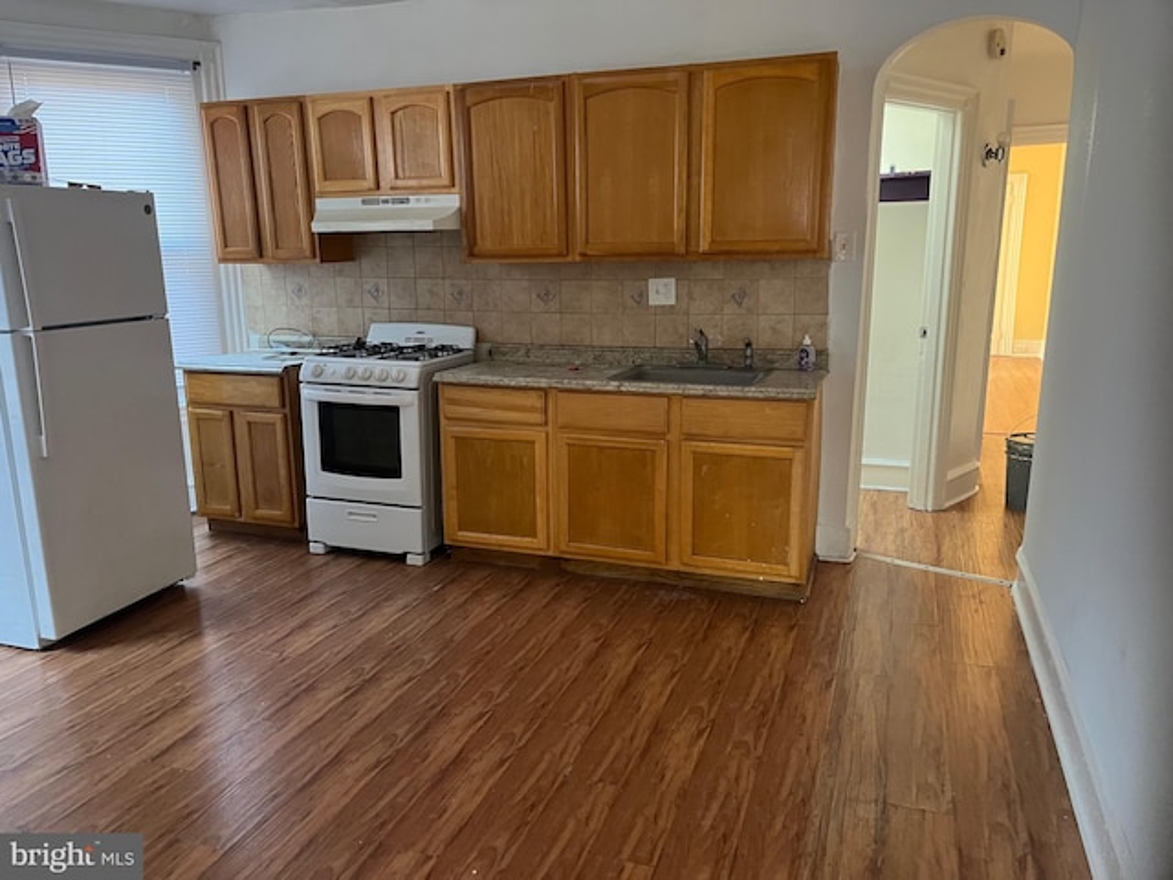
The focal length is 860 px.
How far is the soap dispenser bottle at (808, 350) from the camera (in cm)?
379.9
